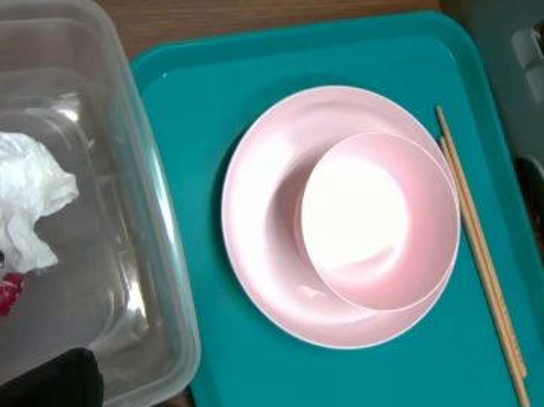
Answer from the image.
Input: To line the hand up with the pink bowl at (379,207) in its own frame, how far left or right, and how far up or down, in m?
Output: You'd move 0.030 m to the right and 0.097 m down.
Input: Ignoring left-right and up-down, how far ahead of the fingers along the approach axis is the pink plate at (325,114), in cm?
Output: Around 28.1 cm to go.
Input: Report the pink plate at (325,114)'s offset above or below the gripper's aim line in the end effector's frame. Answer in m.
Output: Move the gripper 0.030 m down.
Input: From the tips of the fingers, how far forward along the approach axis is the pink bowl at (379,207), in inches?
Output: That'd be 10.4 in.
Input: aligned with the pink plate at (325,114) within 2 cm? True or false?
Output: false
